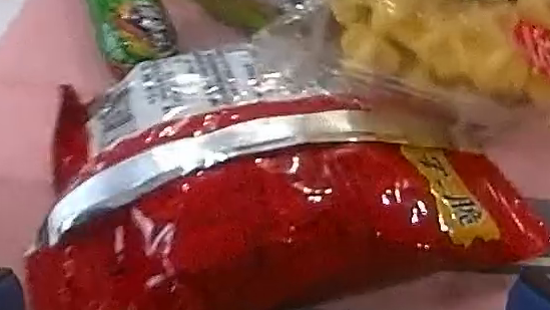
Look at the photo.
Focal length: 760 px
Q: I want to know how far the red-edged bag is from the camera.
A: 15.9 centimeters
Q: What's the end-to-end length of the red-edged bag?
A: 10.2 centimeters
